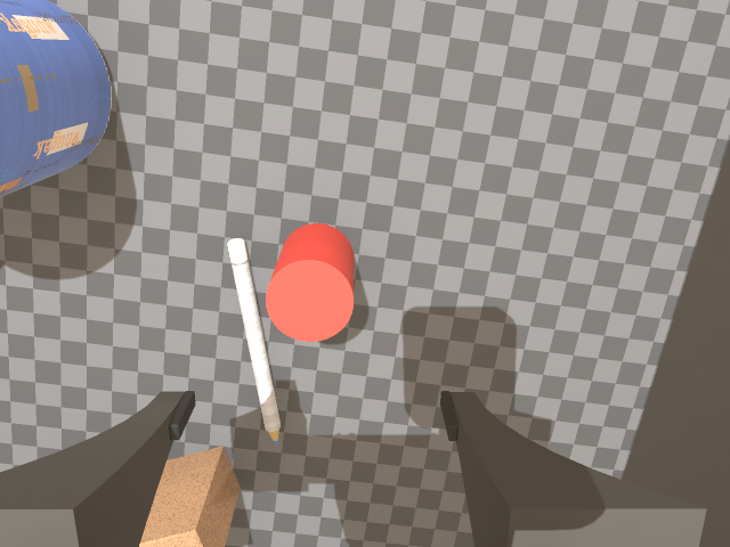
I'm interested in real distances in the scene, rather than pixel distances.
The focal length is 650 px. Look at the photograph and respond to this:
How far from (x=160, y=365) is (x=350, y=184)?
12.9 centimetres

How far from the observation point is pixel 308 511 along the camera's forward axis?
1.138ft

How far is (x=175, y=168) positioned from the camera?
287 mm

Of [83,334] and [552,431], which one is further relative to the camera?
[552,431]

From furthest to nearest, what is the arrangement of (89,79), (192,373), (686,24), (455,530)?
1. (455,530)
2. (192,373)
3. (686,24)
4. (89,79)

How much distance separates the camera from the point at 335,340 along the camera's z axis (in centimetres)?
31.5

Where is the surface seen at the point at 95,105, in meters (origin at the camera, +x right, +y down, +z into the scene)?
(-0.106, -0.066, 0.256)

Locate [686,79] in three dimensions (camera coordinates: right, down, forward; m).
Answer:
(0.136, -0.083, 0.278)

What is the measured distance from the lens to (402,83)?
0.277 meters

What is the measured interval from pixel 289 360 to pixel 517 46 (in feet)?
0.577

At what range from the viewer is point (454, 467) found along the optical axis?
33.9 cm

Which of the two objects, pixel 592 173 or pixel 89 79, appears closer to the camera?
pixel 89 79

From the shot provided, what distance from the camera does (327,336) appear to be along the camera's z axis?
0.836 ft

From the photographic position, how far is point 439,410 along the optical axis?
328 millimetres

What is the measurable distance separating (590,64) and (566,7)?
0.025 m

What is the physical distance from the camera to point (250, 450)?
33.4 centimetres

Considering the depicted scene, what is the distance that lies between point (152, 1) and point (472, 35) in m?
0.131

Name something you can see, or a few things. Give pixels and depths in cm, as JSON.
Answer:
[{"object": "pen", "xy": [254, 335], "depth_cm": 30.5}, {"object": "cylinder", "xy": [313, 284], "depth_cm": 24.8}, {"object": "box", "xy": [193, 501], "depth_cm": 29.3}]
